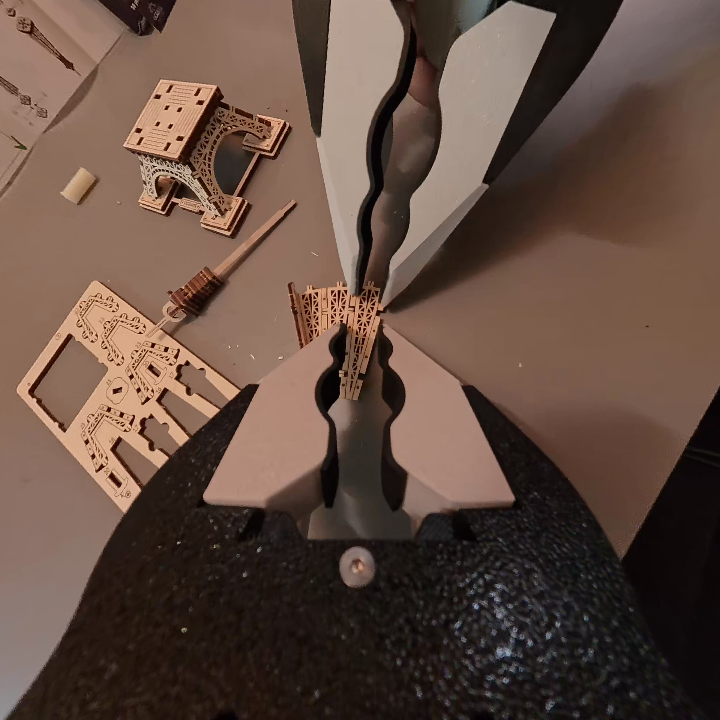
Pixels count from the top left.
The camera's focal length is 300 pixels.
Depth-wise, point (119,25) or point (686,191): which comes first? Answer: Point (686,191)
camera to point (120,419) distance pls Answer: 7 inches
From where the camera stands, is point (594,475) or point (267,162) closer? Answer: Point (594,475)
What distance separates point (693,480) from the camera? Answer: 6 inches
